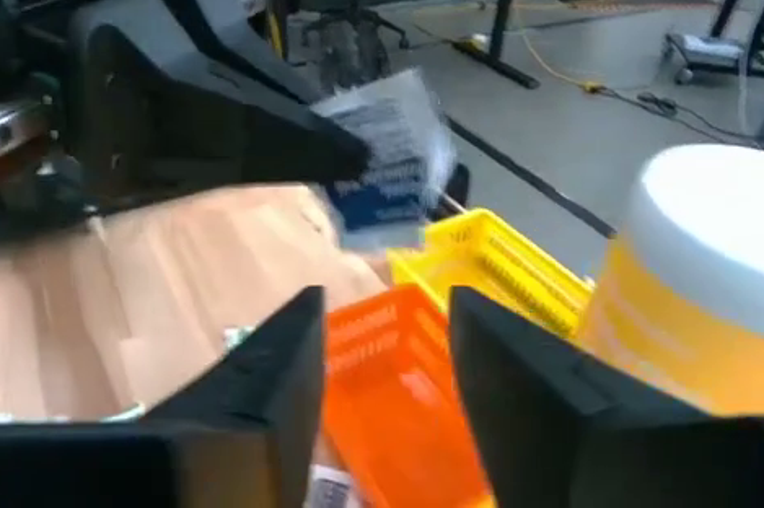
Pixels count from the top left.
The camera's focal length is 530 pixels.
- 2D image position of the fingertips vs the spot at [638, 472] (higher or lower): Higher
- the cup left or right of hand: Right
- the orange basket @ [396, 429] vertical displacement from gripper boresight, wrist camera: 20.5 cm down
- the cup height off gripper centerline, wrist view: 5.3 cm down
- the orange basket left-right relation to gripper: Right
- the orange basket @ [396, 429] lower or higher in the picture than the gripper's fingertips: Lower
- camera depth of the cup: 20.3 cm
